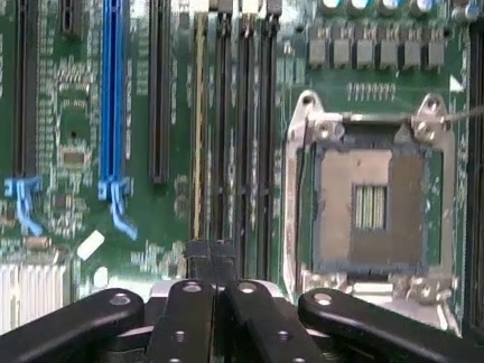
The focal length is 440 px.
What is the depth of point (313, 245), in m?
0.198
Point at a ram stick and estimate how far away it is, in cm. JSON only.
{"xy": [199, 126], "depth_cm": 19.9}
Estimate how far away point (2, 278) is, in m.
0.194
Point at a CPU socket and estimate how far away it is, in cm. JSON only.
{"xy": [370, 204], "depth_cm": 19.8}
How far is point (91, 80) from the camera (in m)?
0.204
